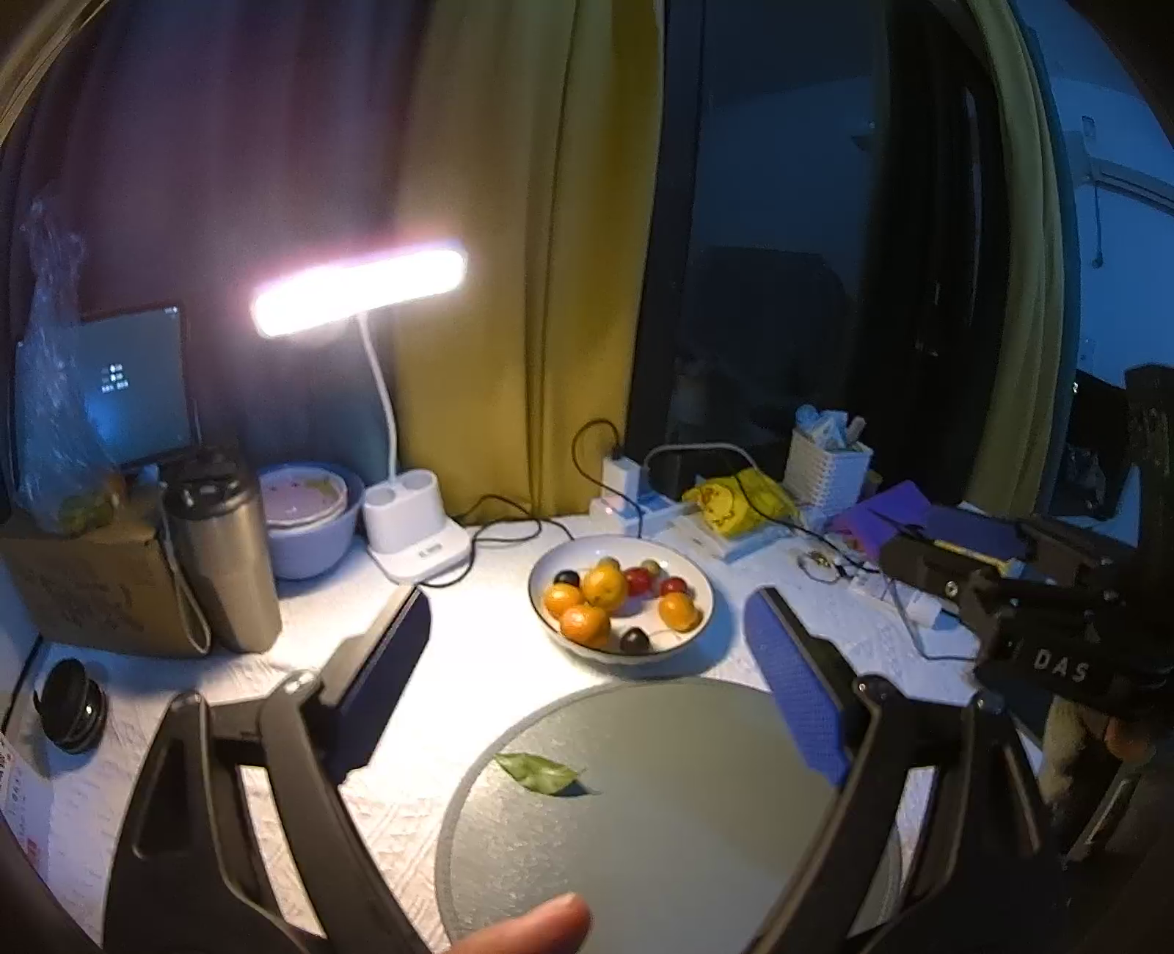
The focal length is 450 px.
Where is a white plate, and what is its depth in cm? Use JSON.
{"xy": [580, 555], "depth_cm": 47.4}
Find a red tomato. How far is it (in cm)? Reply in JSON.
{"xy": [637, 577], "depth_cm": 43.2}
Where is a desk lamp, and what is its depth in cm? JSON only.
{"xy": [413, 541], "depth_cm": 46.4}
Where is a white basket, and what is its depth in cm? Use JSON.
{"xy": [821, 478], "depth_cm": 56.1}
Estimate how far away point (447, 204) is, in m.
0.343
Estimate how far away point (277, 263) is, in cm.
34.5
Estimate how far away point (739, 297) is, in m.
0.623
